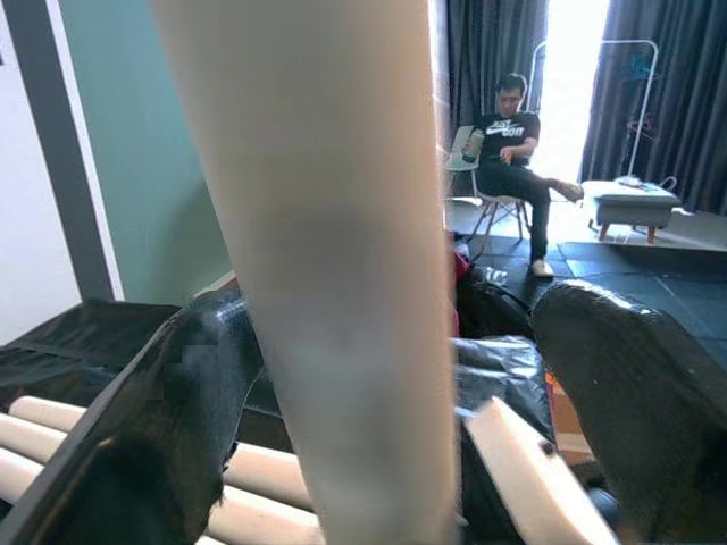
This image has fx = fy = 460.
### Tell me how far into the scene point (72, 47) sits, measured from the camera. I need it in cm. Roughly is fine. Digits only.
78

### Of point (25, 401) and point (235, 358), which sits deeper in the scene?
point (25, 401)

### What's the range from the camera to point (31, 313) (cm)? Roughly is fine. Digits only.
75

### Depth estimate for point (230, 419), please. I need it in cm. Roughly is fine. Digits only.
8

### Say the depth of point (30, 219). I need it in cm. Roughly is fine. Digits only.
75

